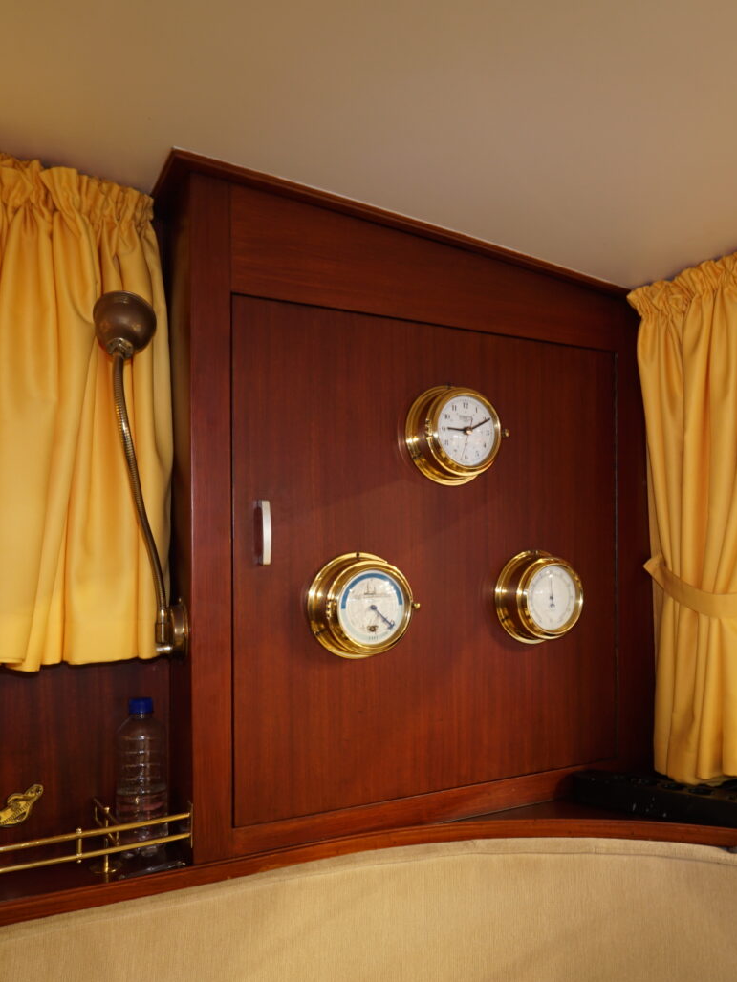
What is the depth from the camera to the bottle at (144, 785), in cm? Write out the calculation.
Edge pixels: (142, 697), (140, 872)
Actual size parallel to the image plane ≈ 23.2 cm
Apparent size = sqrt((142 - 140)^2 + (872 - 697)^2) = 175 px
Focal length ≈ 800 px
Distance from the camera = focal length * actual size / apparent size = 800 * 23.2 / 175 = 106.1 cm
